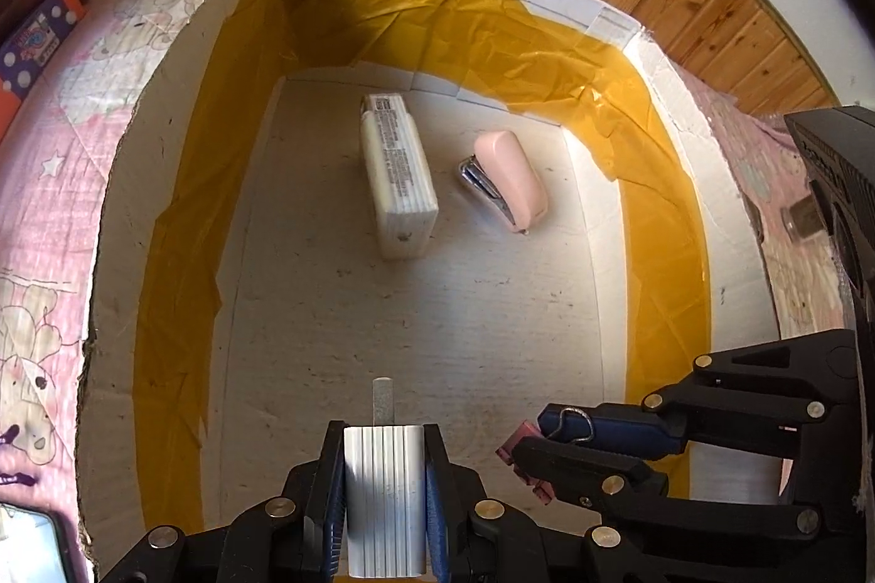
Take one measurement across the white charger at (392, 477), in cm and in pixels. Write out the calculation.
Actual size ≈ 2.1 cm
Endpoints: (345, 479), (424, 477)
Size in the image = √((424 - 345)² + (479 - 477)²) = 79 px
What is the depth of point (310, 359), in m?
0.189
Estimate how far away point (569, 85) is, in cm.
20.6
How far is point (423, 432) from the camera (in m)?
0.101
